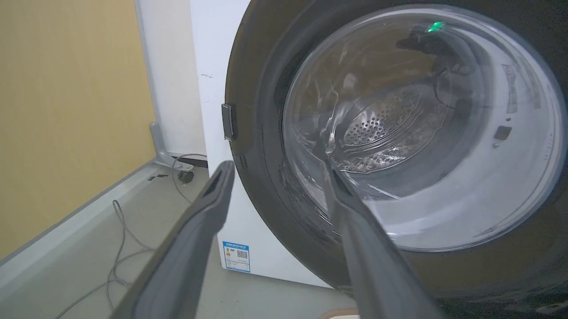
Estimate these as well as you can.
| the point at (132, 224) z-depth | 78 cm |
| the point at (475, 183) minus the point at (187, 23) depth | -45 cm |
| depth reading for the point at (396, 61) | 33 cm |
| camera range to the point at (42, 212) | 62 cm |
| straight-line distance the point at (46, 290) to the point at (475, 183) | 105 cm |
